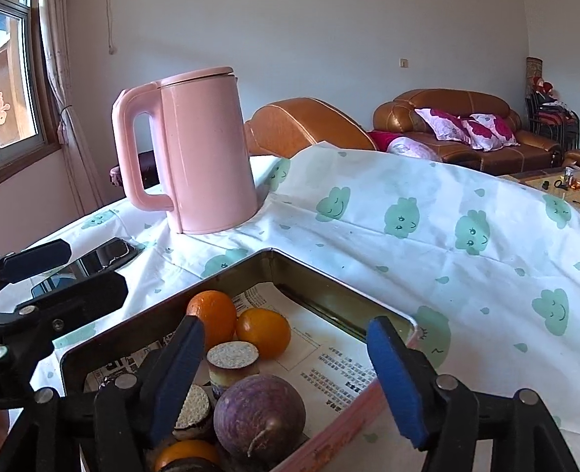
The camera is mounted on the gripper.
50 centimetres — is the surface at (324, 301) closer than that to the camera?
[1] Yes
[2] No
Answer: 1
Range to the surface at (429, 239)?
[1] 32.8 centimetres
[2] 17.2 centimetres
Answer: 1
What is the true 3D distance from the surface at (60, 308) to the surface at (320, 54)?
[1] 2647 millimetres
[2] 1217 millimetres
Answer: 1
